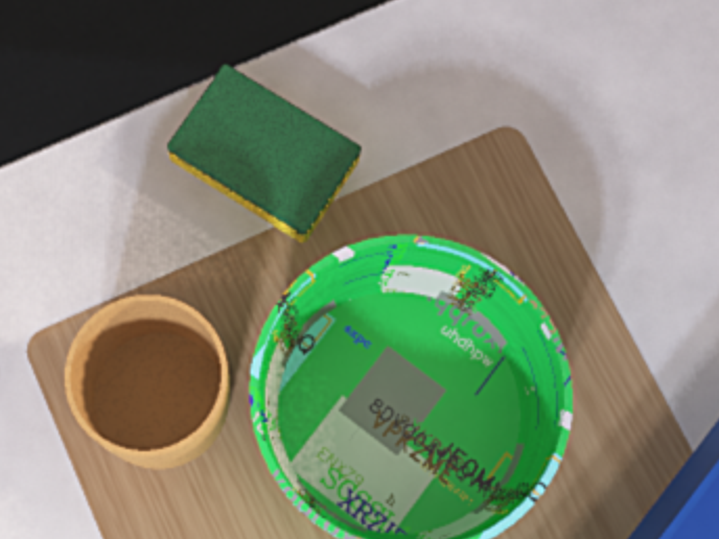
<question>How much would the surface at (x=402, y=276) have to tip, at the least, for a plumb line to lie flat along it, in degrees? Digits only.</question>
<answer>11</answer>
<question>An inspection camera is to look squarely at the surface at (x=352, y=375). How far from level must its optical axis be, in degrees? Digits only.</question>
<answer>90</answer>
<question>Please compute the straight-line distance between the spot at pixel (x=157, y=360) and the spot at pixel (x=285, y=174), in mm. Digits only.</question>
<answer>119</answer>
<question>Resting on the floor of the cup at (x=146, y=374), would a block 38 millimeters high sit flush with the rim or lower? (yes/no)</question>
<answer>yes</answer>
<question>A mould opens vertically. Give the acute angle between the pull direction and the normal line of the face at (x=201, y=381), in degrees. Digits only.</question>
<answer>0</answer>
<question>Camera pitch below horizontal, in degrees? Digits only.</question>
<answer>76</answer>
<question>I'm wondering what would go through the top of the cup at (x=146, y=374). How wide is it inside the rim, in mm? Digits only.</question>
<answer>71</answer>
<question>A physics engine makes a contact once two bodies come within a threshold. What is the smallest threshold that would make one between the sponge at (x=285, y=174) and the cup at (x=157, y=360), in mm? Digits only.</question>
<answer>74</answer>
